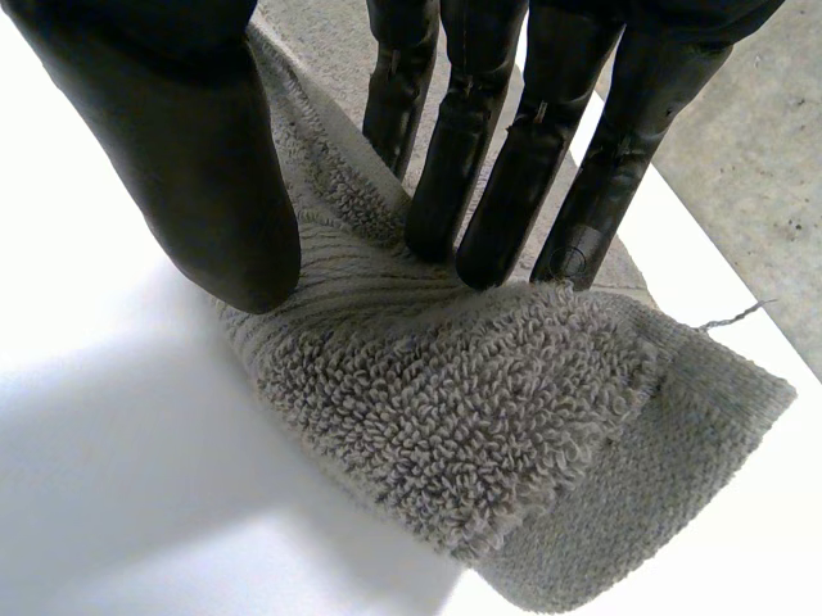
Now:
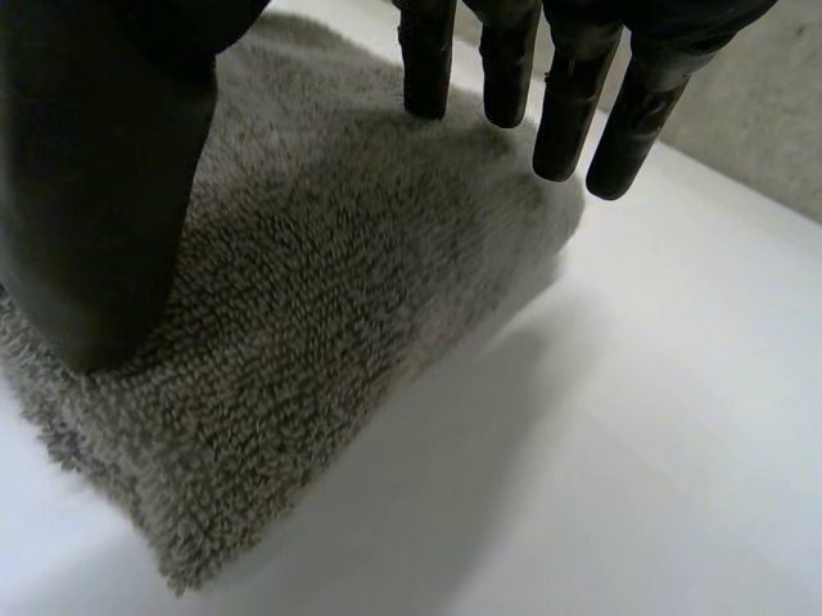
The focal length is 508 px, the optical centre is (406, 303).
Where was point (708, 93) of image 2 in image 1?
[704, 129]
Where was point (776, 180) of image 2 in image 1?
[725, 229]
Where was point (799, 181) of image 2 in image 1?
[742, 237]
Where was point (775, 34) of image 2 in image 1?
[778, 97]
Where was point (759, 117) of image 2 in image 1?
[735, 168]
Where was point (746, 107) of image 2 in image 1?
[729, 154]
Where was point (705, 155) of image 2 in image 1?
[679, 185]
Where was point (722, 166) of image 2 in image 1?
[688, 200]
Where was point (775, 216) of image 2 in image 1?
[708, 257]
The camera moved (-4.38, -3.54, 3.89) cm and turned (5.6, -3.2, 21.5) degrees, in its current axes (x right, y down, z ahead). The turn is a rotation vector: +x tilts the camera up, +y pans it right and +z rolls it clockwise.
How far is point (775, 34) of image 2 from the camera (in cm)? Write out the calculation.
Same point in image 1: (778, 97)
Lens distortion: small
With the camera's turn undone = (778, 97) rotated by (-5.6, 3.2, -21.5) degrees = (711, 21)
Shift in x = 711 − 775 = -64 px
Pixels from centre = 711 − 406 = 305 px
Depth = (focal length × move right − pixels from centre × move ahead) / shift = (508 × (-4.38) − 305 × 3.89) / (-64) = (-2225.04 − 1186.45) / (-64) = -3411.49 / (-64) = 53.3 cm
